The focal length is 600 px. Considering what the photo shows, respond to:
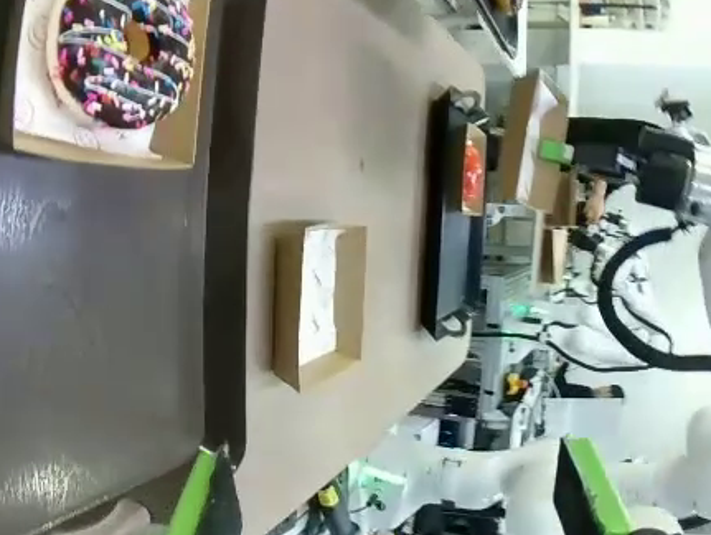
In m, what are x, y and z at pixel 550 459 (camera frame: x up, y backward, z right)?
(-0.364, -1.046, 0.361)

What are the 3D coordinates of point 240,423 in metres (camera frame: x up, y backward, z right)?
(-0.119, -0.444, -0.090)

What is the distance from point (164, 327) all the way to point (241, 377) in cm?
7.7

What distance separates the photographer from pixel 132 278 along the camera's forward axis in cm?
36.4

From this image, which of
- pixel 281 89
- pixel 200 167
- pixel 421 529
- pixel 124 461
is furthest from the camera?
pixel 421 529

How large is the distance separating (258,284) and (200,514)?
1.336 ft

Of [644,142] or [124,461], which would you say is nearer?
[124,461]

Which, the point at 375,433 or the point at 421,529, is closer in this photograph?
the point at 375,433

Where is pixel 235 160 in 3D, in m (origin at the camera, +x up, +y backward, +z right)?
(0.076, -0.422, -0.087)

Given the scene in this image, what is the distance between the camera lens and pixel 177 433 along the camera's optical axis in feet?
1.348

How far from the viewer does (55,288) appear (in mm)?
307

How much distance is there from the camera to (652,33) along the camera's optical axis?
12.691ft

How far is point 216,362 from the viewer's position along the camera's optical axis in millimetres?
436

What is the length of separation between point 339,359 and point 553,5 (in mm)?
4243

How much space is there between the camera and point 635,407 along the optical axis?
139.03 inches

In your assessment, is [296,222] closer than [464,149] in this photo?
Yes

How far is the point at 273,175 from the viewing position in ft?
1.703

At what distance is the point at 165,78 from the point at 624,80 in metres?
4.406

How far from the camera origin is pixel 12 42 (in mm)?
239

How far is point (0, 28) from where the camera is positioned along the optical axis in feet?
0.828

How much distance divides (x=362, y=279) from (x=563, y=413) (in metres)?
3.203

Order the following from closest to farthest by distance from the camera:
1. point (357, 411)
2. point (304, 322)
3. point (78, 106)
point (78, 106) < point (304, 322) < point (357, 411)

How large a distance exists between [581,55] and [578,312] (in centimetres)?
207.6
